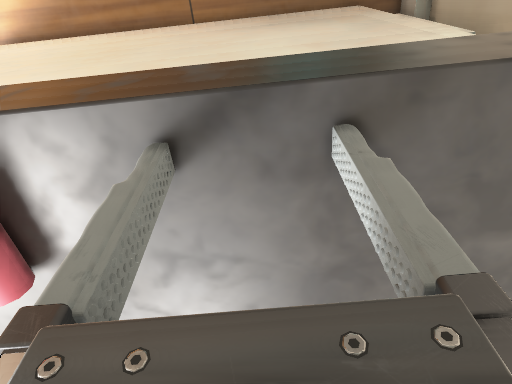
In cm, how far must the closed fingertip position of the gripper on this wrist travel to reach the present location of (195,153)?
2.8

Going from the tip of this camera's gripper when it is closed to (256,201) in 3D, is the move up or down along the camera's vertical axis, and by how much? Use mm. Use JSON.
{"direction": "down", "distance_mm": 27}

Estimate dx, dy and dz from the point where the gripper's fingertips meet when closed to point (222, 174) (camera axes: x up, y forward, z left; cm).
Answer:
(-1.2, 0.8, 1.5)

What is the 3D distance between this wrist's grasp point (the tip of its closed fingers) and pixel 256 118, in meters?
0.016

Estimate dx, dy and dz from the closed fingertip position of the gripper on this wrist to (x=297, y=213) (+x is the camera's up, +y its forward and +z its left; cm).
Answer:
(-3.4, 2.2, -2.6)

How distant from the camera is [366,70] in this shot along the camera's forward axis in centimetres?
15.2

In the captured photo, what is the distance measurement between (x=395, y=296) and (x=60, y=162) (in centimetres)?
22.3

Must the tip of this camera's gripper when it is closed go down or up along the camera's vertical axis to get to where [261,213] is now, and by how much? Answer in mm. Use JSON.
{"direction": "down", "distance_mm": 34}

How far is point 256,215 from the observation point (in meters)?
0.189

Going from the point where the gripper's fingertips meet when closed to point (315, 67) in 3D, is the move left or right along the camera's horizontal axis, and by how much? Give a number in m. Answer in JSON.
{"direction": "right", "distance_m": 0.032}

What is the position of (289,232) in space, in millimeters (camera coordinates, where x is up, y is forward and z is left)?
(-24, 197, -20)

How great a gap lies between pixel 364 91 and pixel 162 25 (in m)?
0.909

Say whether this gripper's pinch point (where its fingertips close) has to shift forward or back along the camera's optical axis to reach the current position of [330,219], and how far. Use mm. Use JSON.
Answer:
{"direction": "forward", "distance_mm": 25}

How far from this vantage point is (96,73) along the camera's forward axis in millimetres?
460

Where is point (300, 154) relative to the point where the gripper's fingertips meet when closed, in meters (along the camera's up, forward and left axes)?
(-0.002, 0.002, -0.025)

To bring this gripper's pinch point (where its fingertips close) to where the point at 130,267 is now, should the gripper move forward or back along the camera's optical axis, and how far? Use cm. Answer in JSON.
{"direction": "back", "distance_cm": 5.8}

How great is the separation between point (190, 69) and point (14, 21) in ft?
3.315

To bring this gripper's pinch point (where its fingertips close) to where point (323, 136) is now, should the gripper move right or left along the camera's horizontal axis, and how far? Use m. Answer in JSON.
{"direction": "right", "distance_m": 0.036}

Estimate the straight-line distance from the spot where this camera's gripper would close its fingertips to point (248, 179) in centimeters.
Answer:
1.8

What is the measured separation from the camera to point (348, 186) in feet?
0.460
